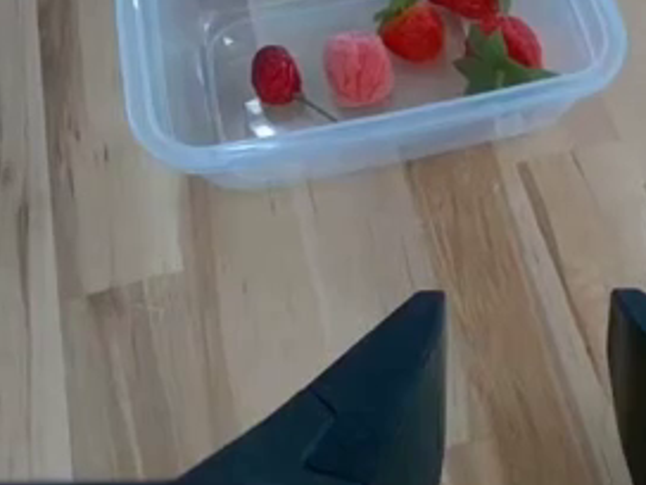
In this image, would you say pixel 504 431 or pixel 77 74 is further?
pixel 77 74

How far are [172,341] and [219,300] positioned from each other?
2.1 centimetres

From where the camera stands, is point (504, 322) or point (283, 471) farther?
point (504, 322)

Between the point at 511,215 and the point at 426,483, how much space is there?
0.715 feet

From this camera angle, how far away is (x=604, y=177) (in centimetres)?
29.4

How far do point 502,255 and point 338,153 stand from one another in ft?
0.24

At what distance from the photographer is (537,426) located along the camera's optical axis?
0.26 metres

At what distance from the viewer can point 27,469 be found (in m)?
0.27

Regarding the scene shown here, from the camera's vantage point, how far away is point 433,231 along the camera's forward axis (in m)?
0.29

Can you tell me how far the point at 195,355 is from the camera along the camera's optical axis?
280 millimetres

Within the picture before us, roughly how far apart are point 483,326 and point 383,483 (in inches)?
8.55

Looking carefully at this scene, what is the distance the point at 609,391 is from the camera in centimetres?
26.1

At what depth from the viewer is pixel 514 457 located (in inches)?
10.06

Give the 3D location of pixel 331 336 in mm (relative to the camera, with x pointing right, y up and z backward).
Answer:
(4, -33, -278)

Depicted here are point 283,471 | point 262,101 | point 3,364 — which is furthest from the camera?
point 262,101

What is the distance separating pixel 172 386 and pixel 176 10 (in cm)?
15.1

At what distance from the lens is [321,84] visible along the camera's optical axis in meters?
0.32

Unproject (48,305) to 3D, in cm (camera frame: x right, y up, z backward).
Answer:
(-9.4, -2.1, -29.3)

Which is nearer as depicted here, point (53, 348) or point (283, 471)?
point (283, 471)

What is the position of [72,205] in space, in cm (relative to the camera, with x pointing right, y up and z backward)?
(-9.2, 1.4, -30.8)

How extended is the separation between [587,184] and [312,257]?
0.366ft

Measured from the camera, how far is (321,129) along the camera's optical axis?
0.26m

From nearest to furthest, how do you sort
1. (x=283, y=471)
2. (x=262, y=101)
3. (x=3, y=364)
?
(x=283, y=471)
(x=3, y=364)
(x=262, y=101)
